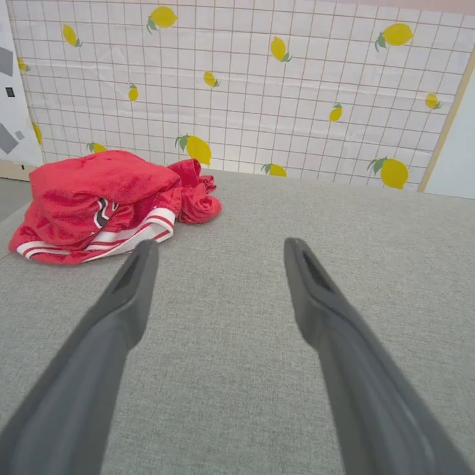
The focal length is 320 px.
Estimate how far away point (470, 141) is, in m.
1.010
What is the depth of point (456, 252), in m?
0.321
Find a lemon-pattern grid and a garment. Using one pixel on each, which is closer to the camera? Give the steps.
Lemon-pattern grid: at (280, 88), depth ≈ 86.6 cm
Garment: at (110, 203), depth ≈ 28.4 cm
Depths: 28.4 < 86.6
Answer: garment
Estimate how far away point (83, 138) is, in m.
1.053
